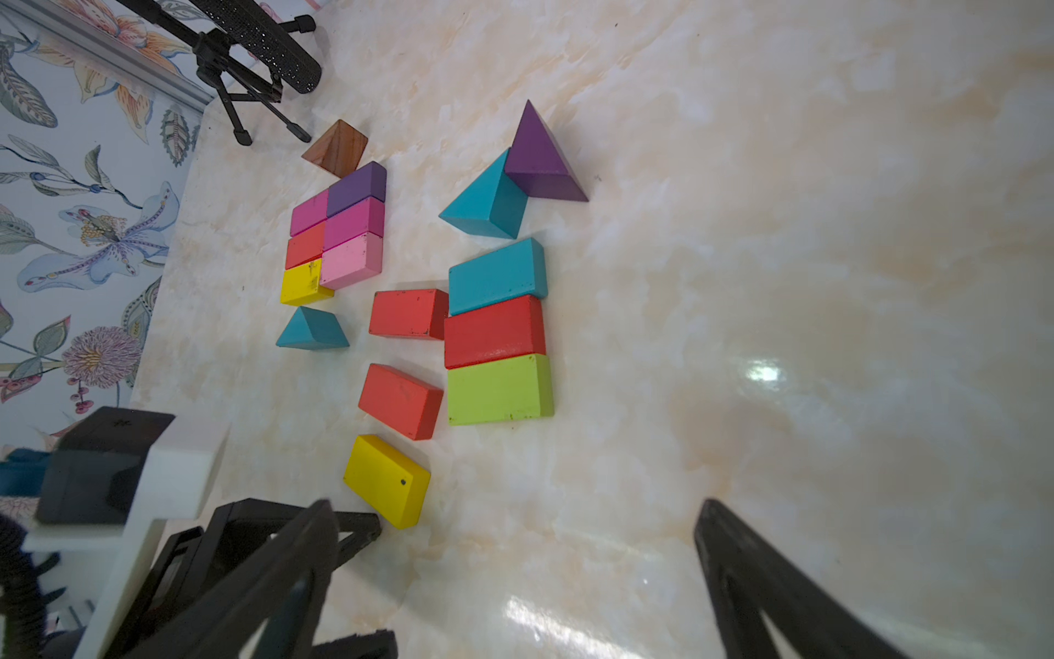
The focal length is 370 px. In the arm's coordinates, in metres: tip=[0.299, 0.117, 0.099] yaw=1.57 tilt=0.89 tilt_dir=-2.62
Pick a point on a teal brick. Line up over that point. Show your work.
Teal brick: at (503, 275)
Spot straight below the gripper: (619, 485)
Gap right in the image ≈ -0.054 m
Gap up in the image ≈ 0.101 m
Image right, in the arm's axes = (cos(yaw), sin(yaw)) = (cos(1.57), sin(1.57)) = (0.001, 1.000)
Image up, in the arm's axes = (-sin(yaw), cos(yaw)) = (-1.000, 0.001)
Move = gap right × image right + gap up × image up = -0.054 × (0.001, 1.000) + 0.101 × (-1.000, 0.001) = (-0.101, -0.054) m
Target = tip + move = (0.299, 0.117) + (-0.101, -0.054) = (0.198, 0.063) m
Length of the move = √((-0.101)² + (-0.054)²) = 0.115 m
Lined up before moving (within 0.02 m)? 0.115 ≥ 0.02, so no
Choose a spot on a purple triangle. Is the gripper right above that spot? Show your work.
Purple triangle: at (536, 163)
Spot straight below the gripper: (619, 485)
Gap right in the image ≈ -0.024 m
Gap up in the image ≈ 0.149 m
Image right, in the arm's axes = (cos(yaw), sin(yaw)) = (cos(1.57), sin(1.57)) = (0.001, 1.000)
Image up, in the arm's axes = (-sin(yaw), cos(yaw)) = (-1.000, 0.001)
Move = gap right × image right + gap up × image up = -0.024 × (0.001, 1.000) + 0.149 × (-1.000, 0.001) = (-0.149, -0.024) m
Target = tip + move = (0.299, 0.117) + (-0.149, -0.024) = (0.150, 0.093) m
Length of the move = √((-0.149)² + (-0.024)²) = 0.151 m
Lined up (within 0.02 m)? 0.151 ≥ 0.02, so no
